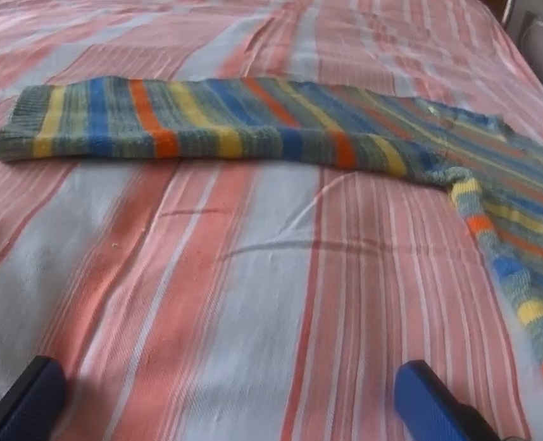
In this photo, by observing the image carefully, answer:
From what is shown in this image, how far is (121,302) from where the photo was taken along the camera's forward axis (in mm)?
103

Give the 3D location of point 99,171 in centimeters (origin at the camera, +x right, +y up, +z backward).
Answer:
(-6.9, 2.1, -14.8)

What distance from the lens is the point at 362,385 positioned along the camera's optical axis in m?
0.098

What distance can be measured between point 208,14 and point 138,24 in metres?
0.145

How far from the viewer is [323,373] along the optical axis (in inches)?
3.88

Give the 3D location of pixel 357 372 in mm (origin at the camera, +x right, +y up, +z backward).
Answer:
(25, -41, -101)

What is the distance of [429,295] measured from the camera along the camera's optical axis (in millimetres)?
131

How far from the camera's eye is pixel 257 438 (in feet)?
0.266

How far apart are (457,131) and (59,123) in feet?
0.942

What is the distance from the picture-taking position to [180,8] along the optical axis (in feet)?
1.632

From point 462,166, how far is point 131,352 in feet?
0.711

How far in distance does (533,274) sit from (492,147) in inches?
6.99

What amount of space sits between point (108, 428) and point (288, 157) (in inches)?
5.48

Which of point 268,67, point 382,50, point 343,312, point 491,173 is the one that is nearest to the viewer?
point 343,312

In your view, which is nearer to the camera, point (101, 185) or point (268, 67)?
point (101, 185)

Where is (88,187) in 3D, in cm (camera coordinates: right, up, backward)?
(-7.0, 1.4, -13.9)

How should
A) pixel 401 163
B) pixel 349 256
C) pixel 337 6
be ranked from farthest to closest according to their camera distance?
pixel 337 6, pixel 401 163, pixel 349 256

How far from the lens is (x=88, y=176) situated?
0.473 ft

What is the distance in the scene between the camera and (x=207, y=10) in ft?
1.662

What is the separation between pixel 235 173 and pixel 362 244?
0.060 m

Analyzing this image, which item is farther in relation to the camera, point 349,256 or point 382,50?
point 382,50

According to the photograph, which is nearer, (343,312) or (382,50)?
(343,312)

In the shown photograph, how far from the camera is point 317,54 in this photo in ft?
1.223
